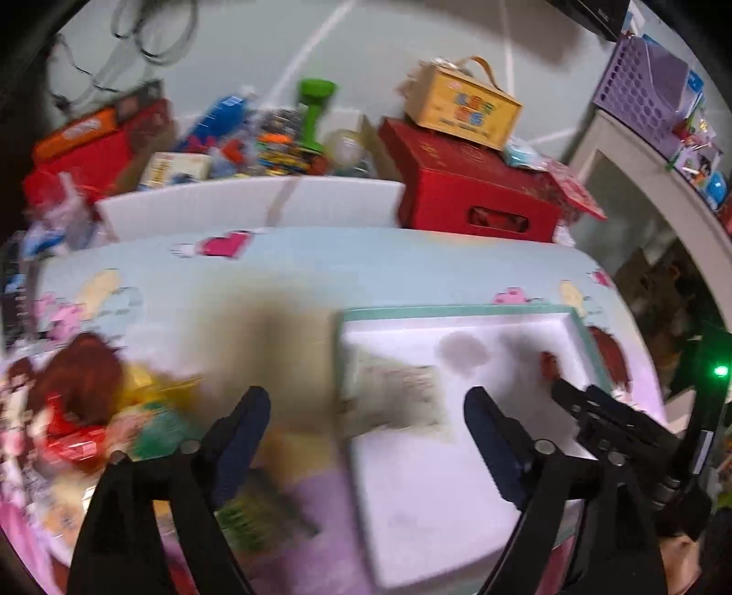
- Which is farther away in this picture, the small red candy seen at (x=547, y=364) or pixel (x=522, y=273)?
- Pixel (x=522, y=273)
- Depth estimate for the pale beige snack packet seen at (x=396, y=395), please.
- 18.4cm
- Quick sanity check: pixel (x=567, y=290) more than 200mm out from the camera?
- Yes
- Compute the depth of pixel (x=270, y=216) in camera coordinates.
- 31.5cm
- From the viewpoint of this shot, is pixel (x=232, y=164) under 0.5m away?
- Yes
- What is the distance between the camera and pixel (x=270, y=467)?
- 16.2cm
